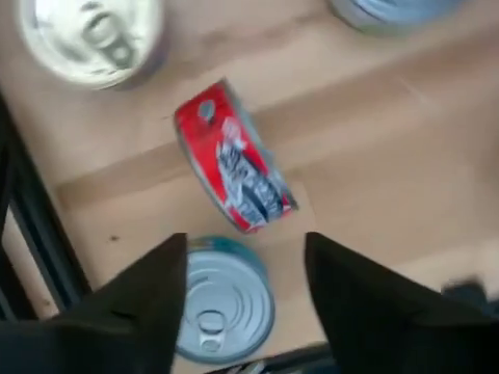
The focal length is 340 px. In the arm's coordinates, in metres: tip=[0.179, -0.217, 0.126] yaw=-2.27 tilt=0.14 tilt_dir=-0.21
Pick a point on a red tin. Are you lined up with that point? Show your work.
Red tin: pixel (234, 171)
Going straight down, the gripper lands at: (239, 200)
Gap right in the picture ~ -0.003 m
Gap up in the picture ~ 0.014 m
Picture right, in the arm's axes = (cos(yaw), sin(yaw)) = (cos(-2.27), sin(-2.27)) = (-0.644, -0.765)
Picture up, in the arm's axes = (-sin(yaw), cos(yaw)) = (0.765, -0.644)
Move = gap right * picture right + gap up * picture up = -0.003 * (-0.644, -0.765) + 0.014 * (0.765, -0.644) = (0.013, -0.007) m
Goal = tip + move = (0.179, -0.217) + (0.013, -0.007) = (0.192, -0.224) m
Distance to move = sqrt(0.013**2 + (-0.007)**2) = 0.015 m
Lined up (within 0.02 m)? 0.015 < 0.02, so yes
